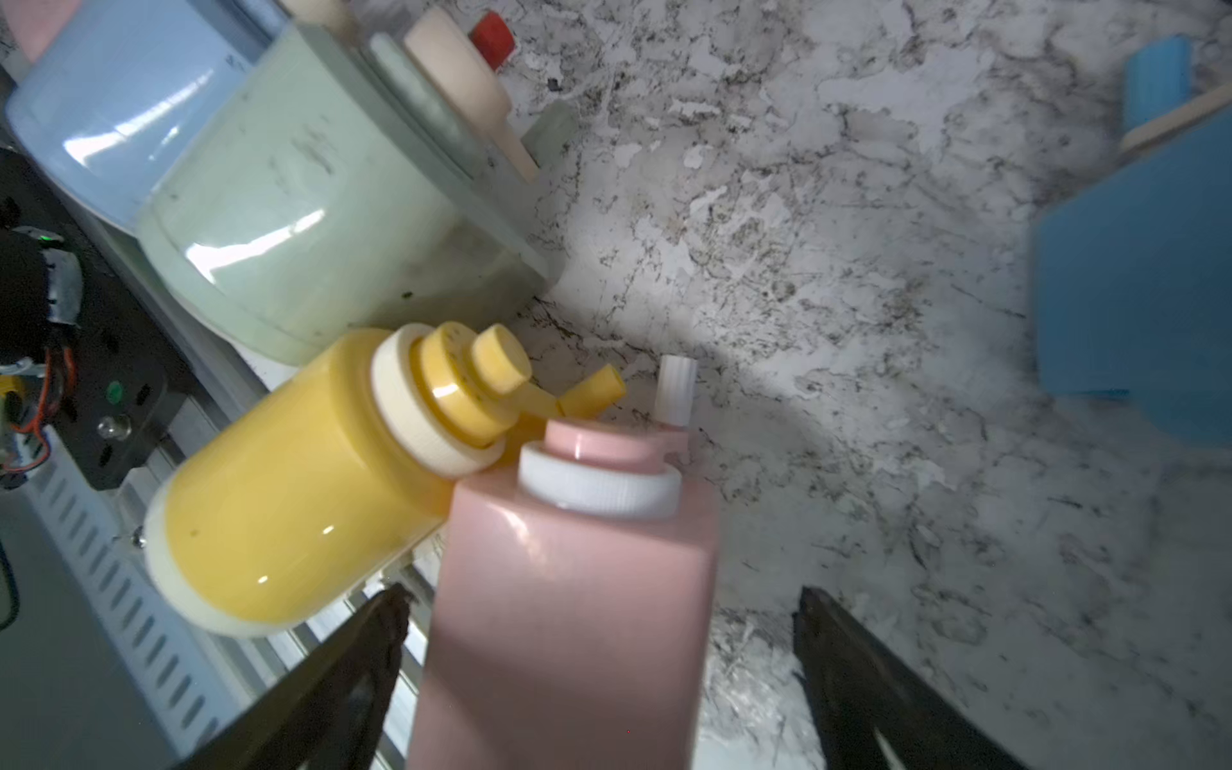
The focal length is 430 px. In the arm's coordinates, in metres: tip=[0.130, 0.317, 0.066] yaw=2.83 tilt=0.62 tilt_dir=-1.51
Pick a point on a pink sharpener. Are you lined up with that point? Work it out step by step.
Pink sharpener: pixel (566, 633)
Spot straight below the gripper: (603, 619)
Offset right in the image ≈ -0.002 m
Offset up in the image ≈ 0.006 m (measured parallel to the ground, though from here the point appears below the landing spot)
Image right, in the arm's axes = (cos(yaw), sin(yaw)) = (cos(2.83), sin(2.83)) = (-0.952, 0.307)
Image up, in the arm's axes = (-sin(yaw), cos(yaw)) = (-0.307, -0.952)
Move = offset right · image right + offset up · image up = -0.002 · (-0.952, 0.307) + 0.006 · (-0.307, -0.952) = (0.000, -0.006) m
Goal = tip + move = (0.130, 0.317) + (0.000, -0.006) = (0.130, 0.311) m
Distance to move = √(0.000² + (-0.006)²) = 0.006 m
Lined up (within 0.02 m)? 0.006 < 0.02, so yes
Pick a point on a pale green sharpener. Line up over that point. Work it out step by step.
Pale green sharpener: pixel (299, 213)
Spot straight below the gripper: (603, 619)
Offset right in the image ≈ -0.055 m
Offset up in the image ≈ 0.079 m
Image right, in the arm's axes = (cos(yaw), sin(yaw)) = (cos(2.83), sin(2.83)) = (-0.952, 0.307)
Image up, in the arm's axes = (-sin(yaw), cos(yaw)) = (-0.307, -0.952)
Move = offset right · image right + offset up · image up = -0.055 · (-0.952, 0.307) + 0.079 · (-0.307, -0.952) = (0.028, -0.092) m
Goal = tip + move = (0.130, 0.317) + (0.028, -0.092) = (0.158, 0.225) m
Distance to move = √(0.028² + (-0.092)²) = 0.096 m
Already lined up (within 0.02 m)? 0.096 ≥ 0.02, so no
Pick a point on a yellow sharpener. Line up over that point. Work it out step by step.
Yellow sharpener: pixel (287, 479)
Spot straight below the gripper: (603, 619)
Offset right in the image ≈ -0.055 m
Offset up in the image ≈ 0.030 m
Image right, in the arm's axes = (cos(yaw), sin(yaw)) = (cos(2.83), sin(2.83)) = (-0.952, 0.307)
Image up, in the arm's axes = (-sin(yaw), cos(yaw)) = (-0.307, -0.952)
Move = offset right · image right + offset up · image up = -0.055 · (-0.952, 0.307) + 0.030 · (-0.307, -0.952) = (0.043, -0.045) m
Goal = tip + move = (0.130, 0.317) + (0.043, -0.045) = (0.173, 0.272) m
Distance to move = √(0.043² + (-0.045)²) = 0.062 m
Already lined up (within 0.02 m)? 0.062 ≥ 0.02, so no
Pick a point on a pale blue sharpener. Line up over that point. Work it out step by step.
Pale blue sharpener: pixel (113, 101)
Spot straight below the gripper: (603, 619)
Offset right in the image ≈ -0.112 m
Offset up in the image ≈ 0.110 m
Image right, in the arm's axes = (cos(yaw), sin(yaw)) = (cos(2.83), sin(2.83)) = (-0.952, 0.307)
Image up, in the arm's axes = (-sin(yaw), cos(yaw)) = (-0.307, -0.952)
Move = offset right · image right + offset up · image up = -0.112 · (-0.952, 0.307) + 0.110 · (-0.307, -0.952) = (0.073, -0.139) m
Goal = tip + move = (0.130, 0.317) + (0.073, -0.139) = (0.203, 0.178) m
Distance to move = √(0.073² + (-0.139)²) = 0.157 m
Already lined up (within 0.02 m)? 0.157 ≥ 0.02, so no
